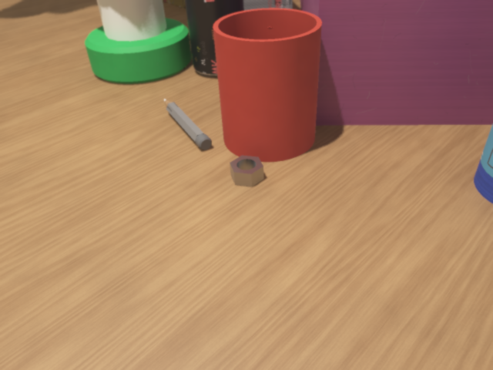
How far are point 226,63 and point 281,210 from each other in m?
0.095

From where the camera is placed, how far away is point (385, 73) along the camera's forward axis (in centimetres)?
29.2

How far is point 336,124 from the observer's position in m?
0.319

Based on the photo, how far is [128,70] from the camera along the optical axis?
38.8 centimetres

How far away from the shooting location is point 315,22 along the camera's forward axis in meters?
0.264

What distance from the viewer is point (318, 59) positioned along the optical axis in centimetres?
26.3

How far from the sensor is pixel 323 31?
0.911ft

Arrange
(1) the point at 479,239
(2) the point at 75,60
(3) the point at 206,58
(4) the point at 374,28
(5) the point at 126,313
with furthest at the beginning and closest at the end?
(2) the point at 75,60, (3) the point at 206,58, (4) the point at 374,28, (1) the point at 479,239, (5) the point at 126,313

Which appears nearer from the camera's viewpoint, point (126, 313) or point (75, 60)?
point (126, 313)

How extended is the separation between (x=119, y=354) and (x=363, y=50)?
0.235 m

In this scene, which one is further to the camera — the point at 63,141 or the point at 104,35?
the point at 104,35

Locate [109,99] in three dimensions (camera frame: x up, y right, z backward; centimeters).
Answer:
(7.6, -12.2, -37.4)

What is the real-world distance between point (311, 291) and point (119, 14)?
310mm

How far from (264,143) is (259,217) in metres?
0.058

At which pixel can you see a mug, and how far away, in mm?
[268, 81], 249 mm

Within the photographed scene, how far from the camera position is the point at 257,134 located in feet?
0.893

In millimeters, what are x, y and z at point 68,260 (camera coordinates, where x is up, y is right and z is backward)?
(-40, -93, -220)

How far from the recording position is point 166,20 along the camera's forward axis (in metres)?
0.440
